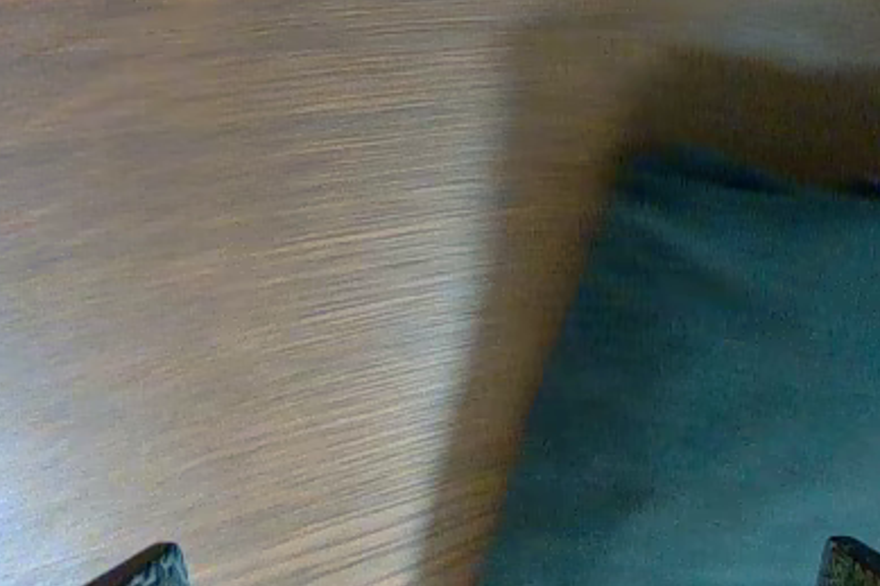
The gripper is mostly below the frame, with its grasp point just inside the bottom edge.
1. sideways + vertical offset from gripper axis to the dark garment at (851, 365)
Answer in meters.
The gripper should go 0.114 meters to the right and 0.048 meters down.
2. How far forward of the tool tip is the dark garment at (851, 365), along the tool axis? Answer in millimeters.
141 millimeters.
